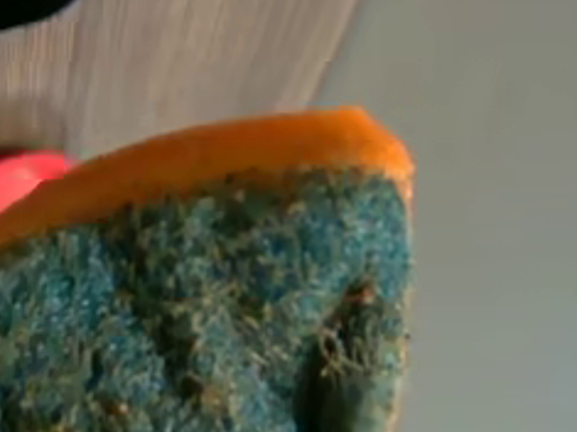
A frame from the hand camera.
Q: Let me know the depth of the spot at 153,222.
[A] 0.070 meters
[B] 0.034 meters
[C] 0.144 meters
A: A
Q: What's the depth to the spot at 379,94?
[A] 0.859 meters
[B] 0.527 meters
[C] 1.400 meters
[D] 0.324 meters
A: B
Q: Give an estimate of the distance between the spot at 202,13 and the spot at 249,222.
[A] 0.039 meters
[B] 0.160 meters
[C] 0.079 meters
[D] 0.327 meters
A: D
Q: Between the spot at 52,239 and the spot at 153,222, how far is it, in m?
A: 0.009 meters.
